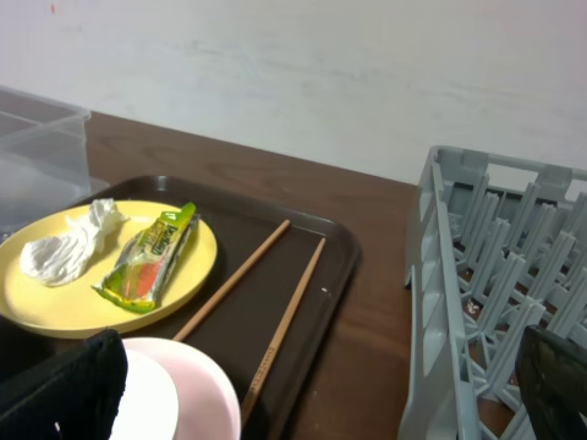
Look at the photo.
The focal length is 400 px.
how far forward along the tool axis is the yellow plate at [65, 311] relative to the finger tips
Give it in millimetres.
It's 177 millimetres.

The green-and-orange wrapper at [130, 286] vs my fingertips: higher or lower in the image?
The green-and-orange wrapper at [130, 286] is higher in the image.

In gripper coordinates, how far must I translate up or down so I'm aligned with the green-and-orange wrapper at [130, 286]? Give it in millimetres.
The gripper should go 118 millimetres down.

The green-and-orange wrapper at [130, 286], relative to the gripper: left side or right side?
I'd say left.

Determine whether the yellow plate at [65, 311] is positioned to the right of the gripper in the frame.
No.

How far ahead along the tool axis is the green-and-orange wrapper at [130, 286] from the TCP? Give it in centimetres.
Looks like 20.5 centimetres.

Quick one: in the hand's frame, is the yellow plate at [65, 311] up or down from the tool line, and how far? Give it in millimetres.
Move the gripper 123 millimetres down.

